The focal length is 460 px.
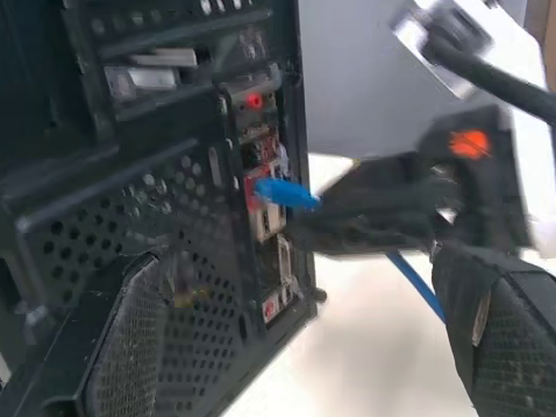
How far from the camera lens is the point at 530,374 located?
0.07m

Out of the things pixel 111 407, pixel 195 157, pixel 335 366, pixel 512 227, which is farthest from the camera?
pixel 335 366

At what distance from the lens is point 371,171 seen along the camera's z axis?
23.2 cm

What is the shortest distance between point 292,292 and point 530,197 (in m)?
0.18

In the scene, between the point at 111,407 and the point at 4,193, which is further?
the point at 4,193

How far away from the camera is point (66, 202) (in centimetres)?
16.3

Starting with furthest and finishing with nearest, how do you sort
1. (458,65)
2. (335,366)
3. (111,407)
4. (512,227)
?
(335,366) > (512,227) > (458,65) > (111,407)

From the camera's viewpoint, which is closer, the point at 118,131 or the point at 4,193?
the point at 4,193

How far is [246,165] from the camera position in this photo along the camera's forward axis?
0.24 m

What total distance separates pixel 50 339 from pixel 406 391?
25.7 centimetres

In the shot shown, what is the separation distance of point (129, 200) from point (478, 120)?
0.14m

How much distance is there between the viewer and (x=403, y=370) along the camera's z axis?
0.29m

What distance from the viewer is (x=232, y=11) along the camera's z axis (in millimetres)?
209

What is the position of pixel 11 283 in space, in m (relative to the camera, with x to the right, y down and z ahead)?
(-0.091, 0.026, 0.153)

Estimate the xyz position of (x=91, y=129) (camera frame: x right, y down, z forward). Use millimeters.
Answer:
(-68, -29, 166)

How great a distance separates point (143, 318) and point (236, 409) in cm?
22.4

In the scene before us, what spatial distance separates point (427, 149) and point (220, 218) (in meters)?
0.11

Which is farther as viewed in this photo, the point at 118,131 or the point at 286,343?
the point at 286,343

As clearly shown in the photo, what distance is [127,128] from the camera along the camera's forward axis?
177mm

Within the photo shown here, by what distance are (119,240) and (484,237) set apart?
5.54 inches

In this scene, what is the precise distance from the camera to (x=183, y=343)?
0.23 metres

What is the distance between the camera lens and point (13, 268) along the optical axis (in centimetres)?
15.2

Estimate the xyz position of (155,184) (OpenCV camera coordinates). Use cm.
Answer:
(-5.2, -1.0, 19.5)
